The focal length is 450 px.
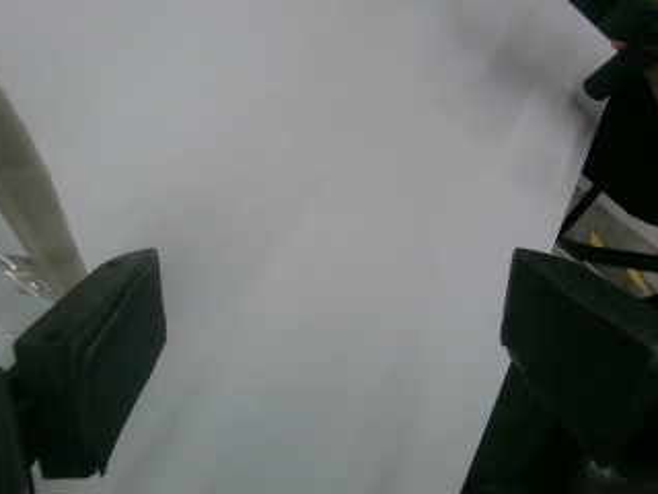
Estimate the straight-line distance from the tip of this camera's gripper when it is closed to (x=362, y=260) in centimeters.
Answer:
12.2

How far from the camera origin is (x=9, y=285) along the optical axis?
152 millimetres

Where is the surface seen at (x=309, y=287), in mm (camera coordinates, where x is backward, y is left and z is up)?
(-212, 10, -19)

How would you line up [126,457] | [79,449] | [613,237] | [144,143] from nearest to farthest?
[79,449], [126,457], [144,143], [613,237]

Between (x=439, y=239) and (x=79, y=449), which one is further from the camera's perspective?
(x=439, y=239)

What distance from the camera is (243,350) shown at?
185mm

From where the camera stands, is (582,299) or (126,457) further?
(126,457)

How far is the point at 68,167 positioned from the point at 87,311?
144mm

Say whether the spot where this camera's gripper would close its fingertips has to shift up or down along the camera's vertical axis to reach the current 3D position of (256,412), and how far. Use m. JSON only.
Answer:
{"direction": "down", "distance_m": 0.060}

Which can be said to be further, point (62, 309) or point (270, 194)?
point (270, 194)

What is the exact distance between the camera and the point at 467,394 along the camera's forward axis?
0.745 feet

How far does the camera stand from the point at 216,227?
0.666 feet

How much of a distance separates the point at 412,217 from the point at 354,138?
5.8 cm

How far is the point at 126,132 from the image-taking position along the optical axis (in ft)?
0.664

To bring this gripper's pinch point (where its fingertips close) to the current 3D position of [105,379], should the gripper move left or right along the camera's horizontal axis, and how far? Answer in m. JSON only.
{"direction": "left", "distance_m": 0.036}

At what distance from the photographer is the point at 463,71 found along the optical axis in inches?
14.02

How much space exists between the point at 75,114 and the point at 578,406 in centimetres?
21.5

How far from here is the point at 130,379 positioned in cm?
7.5

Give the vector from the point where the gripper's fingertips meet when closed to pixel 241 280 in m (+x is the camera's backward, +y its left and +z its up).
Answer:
(-0.084, 0.040, -0.009)

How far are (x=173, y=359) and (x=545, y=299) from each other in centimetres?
13.6

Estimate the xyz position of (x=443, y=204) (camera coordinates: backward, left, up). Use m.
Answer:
(-0.280, -0.069, 0.026)

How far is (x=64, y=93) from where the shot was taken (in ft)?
0.643

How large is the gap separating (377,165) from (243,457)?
175mm

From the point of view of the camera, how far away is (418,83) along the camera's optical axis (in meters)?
0.323

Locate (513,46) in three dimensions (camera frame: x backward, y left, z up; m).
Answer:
(-0.410, -0.163, 0.179)

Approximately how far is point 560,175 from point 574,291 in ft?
1.010

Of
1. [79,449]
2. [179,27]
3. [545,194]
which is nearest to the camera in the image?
[79,449]
